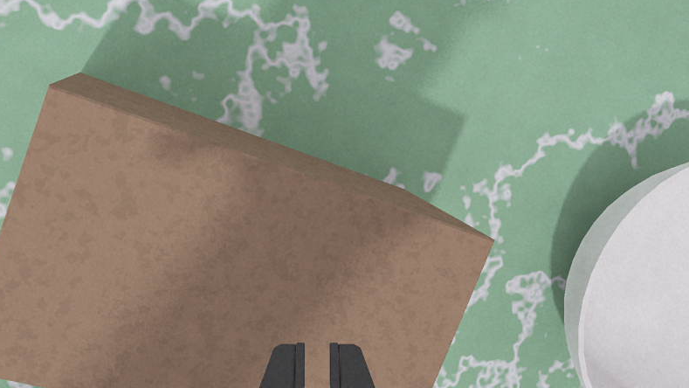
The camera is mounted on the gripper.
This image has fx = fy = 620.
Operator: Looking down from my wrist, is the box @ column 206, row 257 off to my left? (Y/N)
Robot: Y
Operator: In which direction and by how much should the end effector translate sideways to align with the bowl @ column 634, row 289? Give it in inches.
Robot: About 7.4 in to the right.
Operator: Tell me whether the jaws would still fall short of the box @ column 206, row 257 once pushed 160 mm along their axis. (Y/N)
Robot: N
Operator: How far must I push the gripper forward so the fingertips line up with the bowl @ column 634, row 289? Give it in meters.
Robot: The bowl @ column 634, row 289: 0.179 m.
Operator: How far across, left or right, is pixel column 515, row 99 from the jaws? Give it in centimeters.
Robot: Roughly 10.4 cm to the right.
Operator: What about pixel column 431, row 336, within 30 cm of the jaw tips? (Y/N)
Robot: Y
